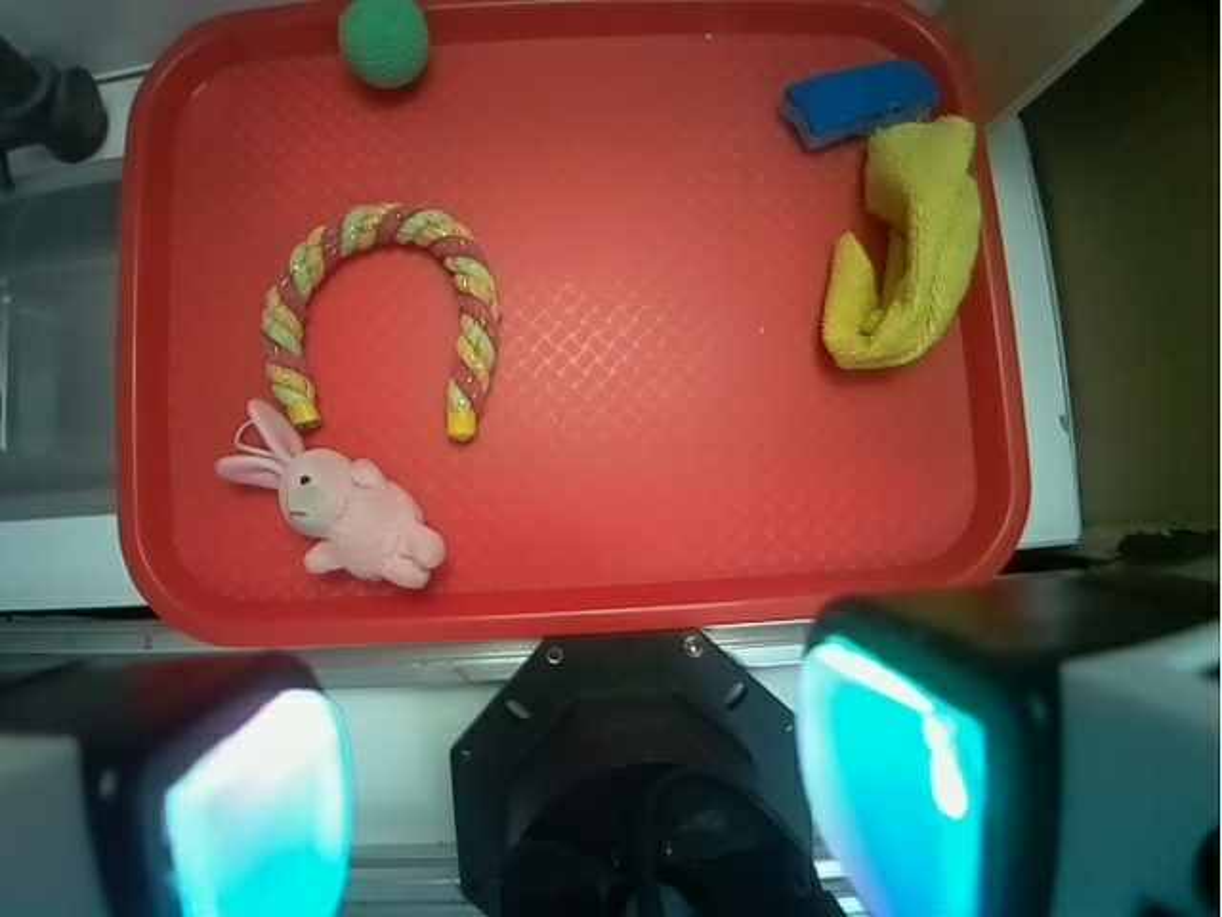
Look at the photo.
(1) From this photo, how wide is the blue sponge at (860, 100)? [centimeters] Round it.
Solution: 3 centimeters
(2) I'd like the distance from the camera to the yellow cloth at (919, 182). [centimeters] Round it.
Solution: 26 centimeters
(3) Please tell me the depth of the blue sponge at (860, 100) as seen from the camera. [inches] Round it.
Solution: 11 inches
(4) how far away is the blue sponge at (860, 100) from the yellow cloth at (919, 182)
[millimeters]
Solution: 65 millimeters
